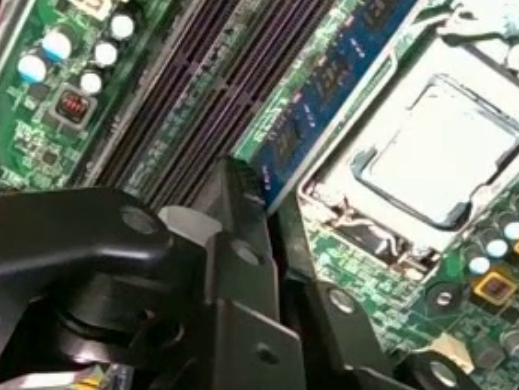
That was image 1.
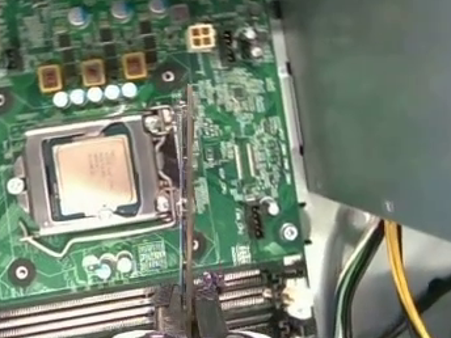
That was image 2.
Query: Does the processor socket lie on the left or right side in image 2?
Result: left
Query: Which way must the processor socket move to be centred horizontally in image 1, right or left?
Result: left
